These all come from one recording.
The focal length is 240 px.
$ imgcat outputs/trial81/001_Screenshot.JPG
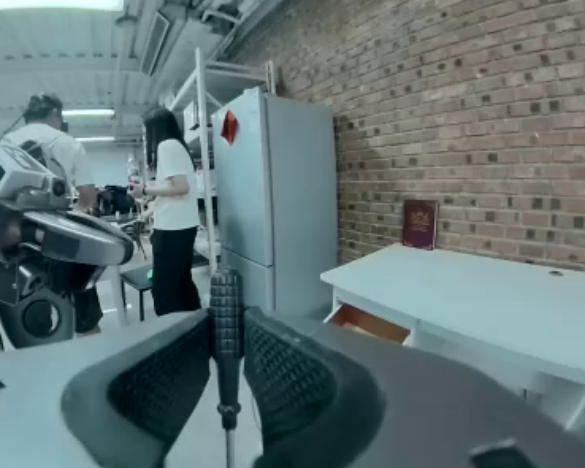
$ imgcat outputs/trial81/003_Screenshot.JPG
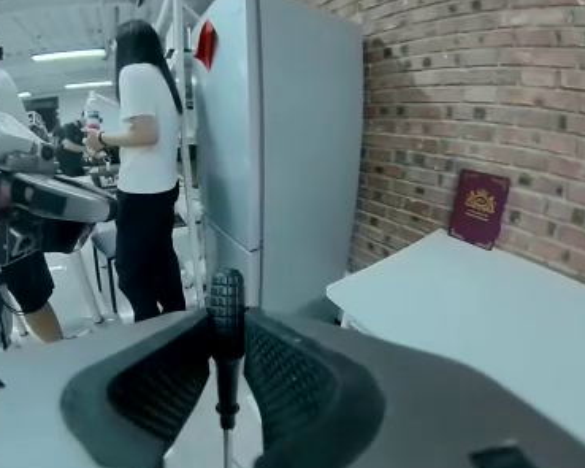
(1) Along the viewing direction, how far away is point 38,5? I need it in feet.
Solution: 2.8 feet
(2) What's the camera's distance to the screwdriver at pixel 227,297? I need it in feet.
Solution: 0.4 feet
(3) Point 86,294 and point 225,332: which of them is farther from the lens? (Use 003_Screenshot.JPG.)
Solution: point 86,294
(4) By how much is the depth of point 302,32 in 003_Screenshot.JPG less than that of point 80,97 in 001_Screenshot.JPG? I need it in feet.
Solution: 6.7 feet
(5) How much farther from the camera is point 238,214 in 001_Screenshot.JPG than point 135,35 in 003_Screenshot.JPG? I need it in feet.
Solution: 2.3 feet
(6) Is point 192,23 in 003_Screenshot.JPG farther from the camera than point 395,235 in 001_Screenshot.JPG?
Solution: nope
